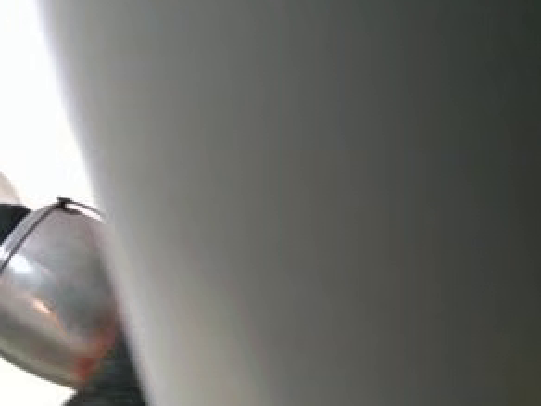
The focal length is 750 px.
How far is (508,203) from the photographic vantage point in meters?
0.046

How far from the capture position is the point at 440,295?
0.164ft

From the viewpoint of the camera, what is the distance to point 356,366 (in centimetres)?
5.4

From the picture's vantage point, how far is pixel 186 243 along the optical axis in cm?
5.5

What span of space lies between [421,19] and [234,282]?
0.076ft

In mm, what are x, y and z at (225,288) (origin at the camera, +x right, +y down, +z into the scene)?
(-3, 6, 55)

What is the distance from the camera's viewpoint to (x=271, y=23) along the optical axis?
4.4 cm

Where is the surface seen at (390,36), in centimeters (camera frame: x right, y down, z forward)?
(0.7, -1.0, 4.3)

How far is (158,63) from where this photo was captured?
0.048 meters

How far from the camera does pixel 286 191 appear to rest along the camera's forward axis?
49mm

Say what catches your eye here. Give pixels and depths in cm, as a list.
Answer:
- white table leg [408, 165]: 4.6 cm

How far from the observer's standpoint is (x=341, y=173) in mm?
47

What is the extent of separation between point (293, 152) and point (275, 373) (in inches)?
0.74

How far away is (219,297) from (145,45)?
1.9 centimetres
